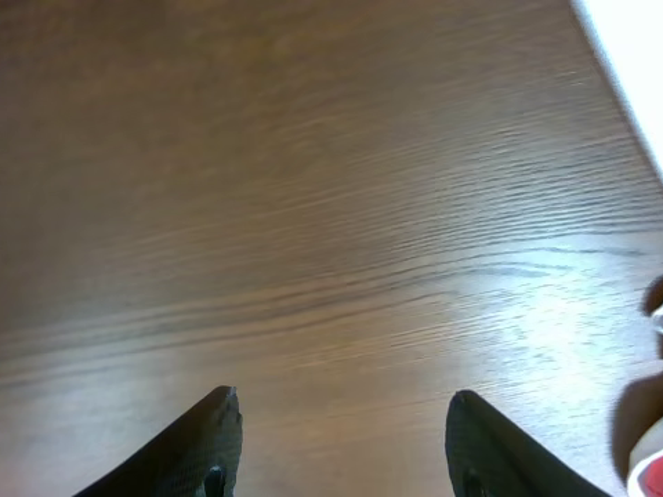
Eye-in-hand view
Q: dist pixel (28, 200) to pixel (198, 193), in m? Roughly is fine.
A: Roughly 0.08 m.
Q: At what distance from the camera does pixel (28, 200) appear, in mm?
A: About 214 mm.
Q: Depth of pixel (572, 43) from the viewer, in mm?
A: Roughly 179 mm.
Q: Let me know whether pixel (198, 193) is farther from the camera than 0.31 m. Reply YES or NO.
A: NO
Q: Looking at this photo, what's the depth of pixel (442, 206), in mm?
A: About 213 mm from the camera.
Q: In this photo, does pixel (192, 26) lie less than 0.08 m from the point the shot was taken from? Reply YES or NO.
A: NO
